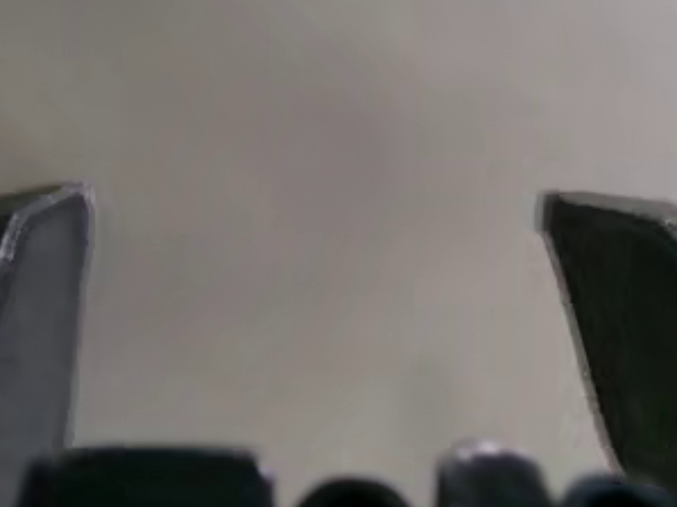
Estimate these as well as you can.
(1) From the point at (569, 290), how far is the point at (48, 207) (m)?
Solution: About 0.06 meters.
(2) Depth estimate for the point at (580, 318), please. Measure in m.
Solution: About 0.11 meters.
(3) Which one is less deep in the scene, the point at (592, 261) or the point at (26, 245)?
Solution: The point at (26, 245).
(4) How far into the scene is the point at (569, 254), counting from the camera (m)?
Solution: About 0.11 meters.
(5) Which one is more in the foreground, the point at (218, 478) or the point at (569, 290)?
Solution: The point at (218, 478).
